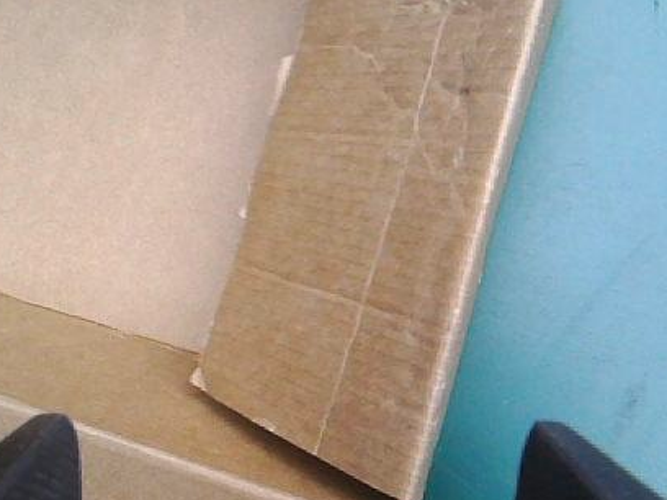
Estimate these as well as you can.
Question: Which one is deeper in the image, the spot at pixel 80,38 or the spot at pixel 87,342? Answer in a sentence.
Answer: Of the spot at pixel 87,342 and the spot at pixel 80,38, the one with the larger depth is the spot at pixel 80,38.

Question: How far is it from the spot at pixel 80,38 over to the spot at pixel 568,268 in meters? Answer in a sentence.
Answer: Measured in 3D, the distance from the spot at pixel 80,38 to the spot at pixel 568,268 is 0.222 m.

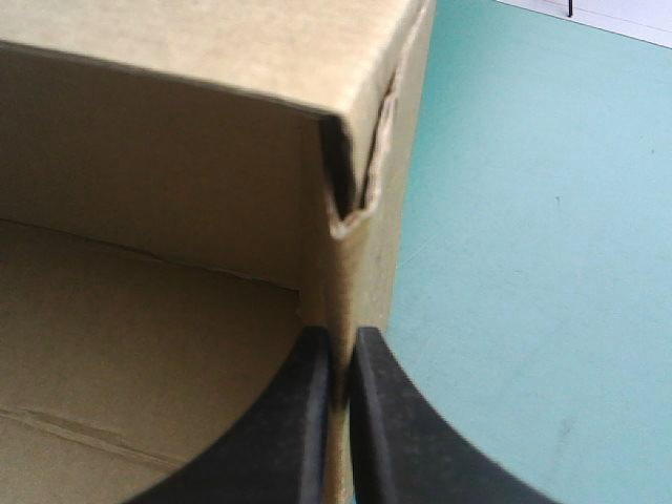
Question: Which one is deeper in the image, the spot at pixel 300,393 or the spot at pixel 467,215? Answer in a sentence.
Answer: Of the spot at pixel 467,215 and the spot at pixel 300,393, the one with the larger depth is the spot at pixel 467,215.

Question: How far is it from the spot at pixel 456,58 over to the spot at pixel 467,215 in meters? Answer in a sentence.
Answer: Measured in 3D, the distance from the spot at pixel 456,58 to the spot at pixel 467,215 is 0.166 m.

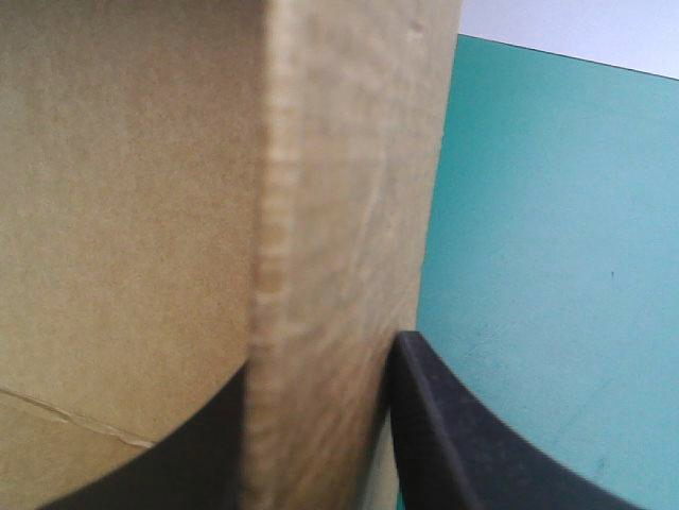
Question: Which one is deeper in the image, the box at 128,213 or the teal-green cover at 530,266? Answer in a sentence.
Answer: Of the teal-green cover at 530,266 and the box at 128,213, the one with the larger depth is the teal-green cover.

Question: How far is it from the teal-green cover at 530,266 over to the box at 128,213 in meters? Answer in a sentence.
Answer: Measured in 3D, the distance from the teal-green cover at 530,266 to the box at 128,213 is 0.367 m.

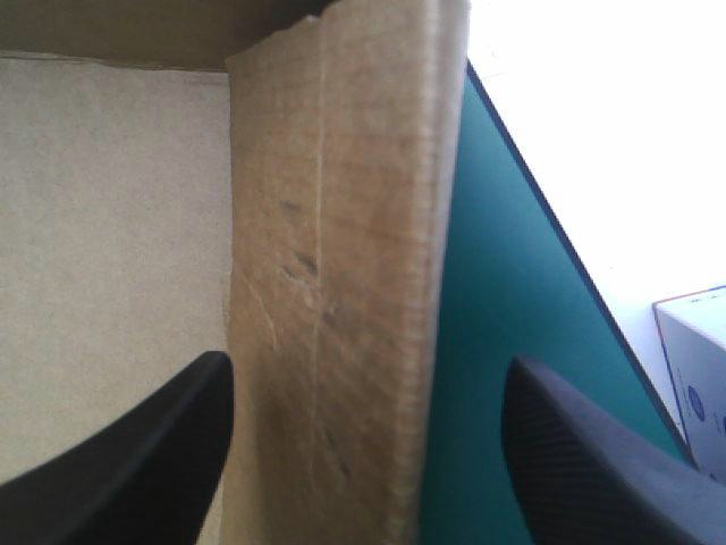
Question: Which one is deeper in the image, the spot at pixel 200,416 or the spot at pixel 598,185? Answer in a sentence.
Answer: Of the spot at pixel 598,185 and the spot at pixel 200,416, the one with the larger depth is the spot at pixel 598,185.

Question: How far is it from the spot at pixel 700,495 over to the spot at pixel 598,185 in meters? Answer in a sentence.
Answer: Measured in 3D, the distance from the spot at pixel 700,495 to the spot at pixel 598,185 is 0.187 m.

